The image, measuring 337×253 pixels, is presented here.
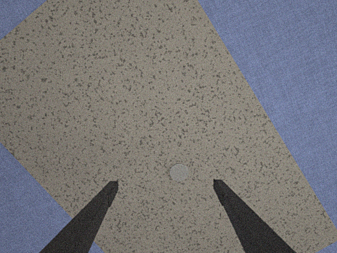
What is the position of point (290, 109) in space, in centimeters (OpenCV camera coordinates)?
(13.9, -2.0, 20.9)

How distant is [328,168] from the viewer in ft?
0.746

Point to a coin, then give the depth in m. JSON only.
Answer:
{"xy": [179, 172], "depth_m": 0.223}

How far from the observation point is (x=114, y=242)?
0.249m

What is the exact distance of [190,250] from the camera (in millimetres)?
253

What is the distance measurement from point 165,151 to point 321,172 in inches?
7.59

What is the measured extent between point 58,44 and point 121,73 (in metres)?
0.070

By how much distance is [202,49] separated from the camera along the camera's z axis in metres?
0.191

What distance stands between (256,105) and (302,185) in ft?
0.395

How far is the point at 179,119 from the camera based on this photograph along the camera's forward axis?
210 mm

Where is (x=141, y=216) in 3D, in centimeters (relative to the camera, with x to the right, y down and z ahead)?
(-3.5, 11.5, 24.0)

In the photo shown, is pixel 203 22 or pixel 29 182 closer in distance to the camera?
pixel 203 22

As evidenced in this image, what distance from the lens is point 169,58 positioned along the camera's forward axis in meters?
0.193

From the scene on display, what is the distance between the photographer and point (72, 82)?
19.9 centimetres

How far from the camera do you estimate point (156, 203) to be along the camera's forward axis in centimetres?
23.6

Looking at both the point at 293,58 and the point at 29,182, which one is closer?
the point at 293,58

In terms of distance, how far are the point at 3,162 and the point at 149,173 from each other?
174mm
